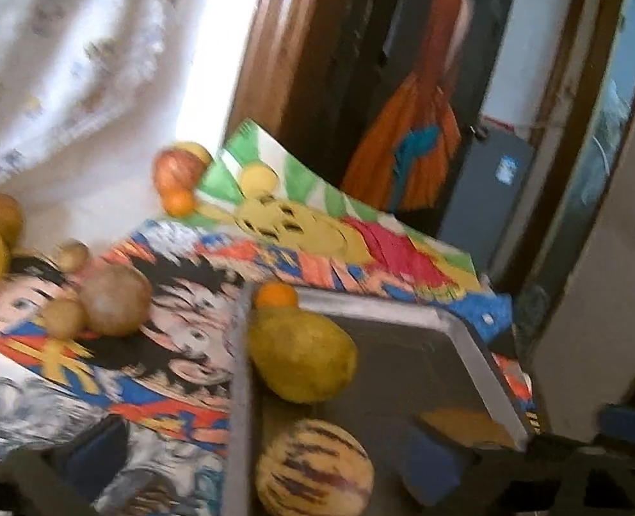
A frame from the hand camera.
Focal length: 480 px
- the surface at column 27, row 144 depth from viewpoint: 33.7 centimetres
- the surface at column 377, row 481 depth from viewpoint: 23.4 centimetres
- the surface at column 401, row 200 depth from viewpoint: 124.7 centimetres
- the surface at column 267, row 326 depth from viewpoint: 27.5 centimetres
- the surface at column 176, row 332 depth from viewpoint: 31.0 centimetres
